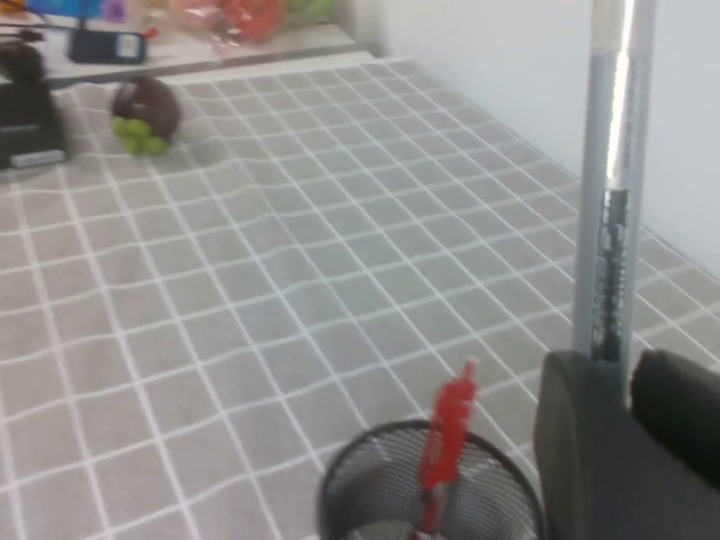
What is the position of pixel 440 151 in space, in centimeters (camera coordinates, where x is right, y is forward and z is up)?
(9.4, 71.2, 13.2)

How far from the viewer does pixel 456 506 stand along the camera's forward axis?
0.29 meters

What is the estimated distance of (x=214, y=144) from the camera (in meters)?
0.67

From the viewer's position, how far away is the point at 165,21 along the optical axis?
92.0 cm

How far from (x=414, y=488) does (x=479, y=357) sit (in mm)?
193

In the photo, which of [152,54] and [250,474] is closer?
[250,474]

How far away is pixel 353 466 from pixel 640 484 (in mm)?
217

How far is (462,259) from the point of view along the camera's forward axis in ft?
1.85

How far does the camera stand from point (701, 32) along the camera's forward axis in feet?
1.74

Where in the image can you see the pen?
(609,191)

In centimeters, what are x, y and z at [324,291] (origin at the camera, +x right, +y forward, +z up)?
(-2.0, 51.1, -1.1)

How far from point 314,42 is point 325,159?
0.32 metres

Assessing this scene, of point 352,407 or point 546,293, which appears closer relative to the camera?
point 352,407

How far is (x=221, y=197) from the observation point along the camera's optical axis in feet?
1.96

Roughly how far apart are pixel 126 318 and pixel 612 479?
429 millimetres

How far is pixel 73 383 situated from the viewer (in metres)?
0.42

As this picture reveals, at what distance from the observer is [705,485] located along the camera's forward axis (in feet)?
0.29

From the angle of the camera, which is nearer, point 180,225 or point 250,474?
point 250,474
